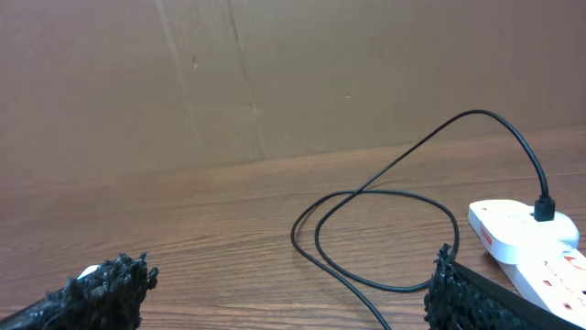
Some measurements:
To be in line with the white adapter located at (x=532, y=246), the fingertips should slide 21.3 centimeters right.
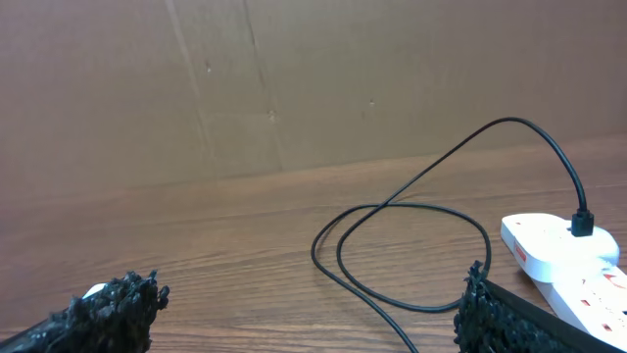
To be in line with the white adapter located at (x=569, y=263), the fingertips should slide 21.4 centimeters right.
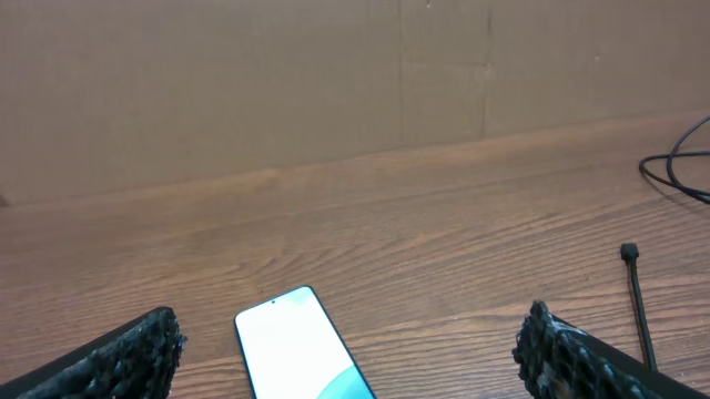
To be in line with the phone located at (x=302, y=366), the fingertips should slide 4.0 centimeters left.
